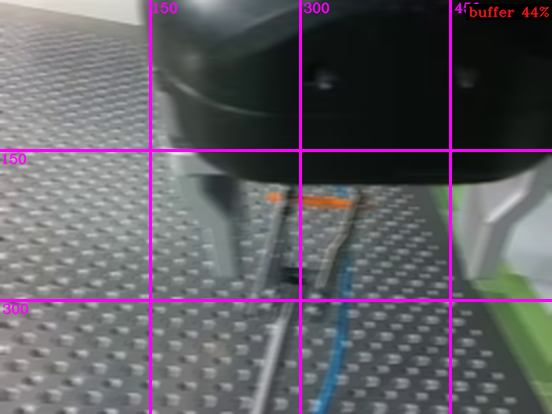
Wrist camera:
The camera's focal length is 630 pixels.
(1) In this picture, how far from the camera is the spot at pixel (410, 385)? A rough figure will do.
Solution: About 39cm.
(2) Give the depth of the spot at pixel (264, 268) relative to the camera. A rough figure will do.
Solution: About 24cm.
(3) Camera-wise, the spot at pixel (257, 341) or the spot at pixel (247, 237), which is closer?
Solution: The spot at pixel (257, 341).
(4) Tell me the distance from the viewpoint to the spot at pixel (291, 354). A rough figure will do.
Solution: About 39cm.
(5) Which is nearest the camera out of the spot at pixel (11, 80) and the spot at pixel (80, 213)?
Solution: The spot at pixel (80, 213).
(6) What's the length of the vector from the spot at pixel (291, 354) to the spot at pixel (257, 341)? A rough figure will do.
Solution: About 2cm.
